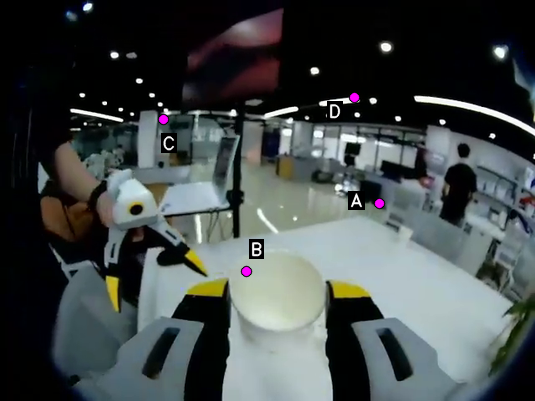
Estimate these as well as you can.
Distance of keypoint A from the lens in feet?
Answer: 12.4 feet
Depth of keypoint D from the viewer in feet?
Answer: 11.4 feet
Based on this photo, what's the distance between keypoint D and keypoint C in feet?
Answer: 18.1 feet
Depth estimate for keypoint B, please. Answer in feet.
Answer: 0.4 feet
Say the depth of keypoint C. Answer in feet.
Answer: 14.1 feet
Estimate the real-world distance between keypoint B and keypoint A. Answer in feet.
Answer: 14.5 feet
